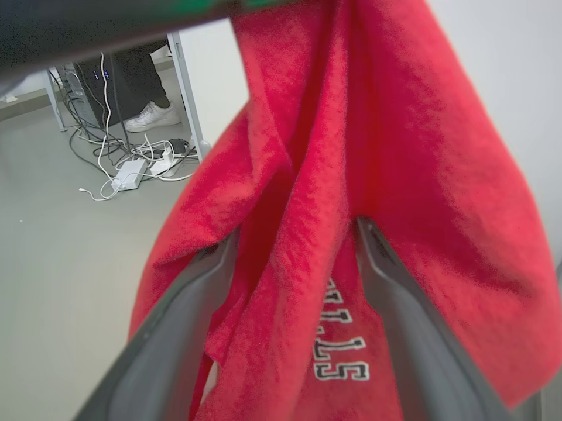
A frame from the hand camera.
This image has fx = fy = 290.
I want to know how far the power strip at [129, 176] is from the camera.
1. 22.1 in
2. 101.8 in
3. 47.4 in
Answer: 3.
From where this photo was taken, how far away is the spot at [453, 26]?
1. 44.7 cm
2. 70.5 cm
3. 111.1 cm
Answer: 1.
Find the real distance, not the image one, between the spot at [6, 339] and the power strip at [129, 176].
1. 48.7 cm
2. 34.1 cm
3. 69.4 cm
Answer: 3.
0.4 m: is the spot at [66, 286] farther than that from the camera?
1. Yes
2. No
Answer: 1.
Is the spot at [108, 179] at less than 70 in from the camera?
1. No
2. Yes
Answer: 2.
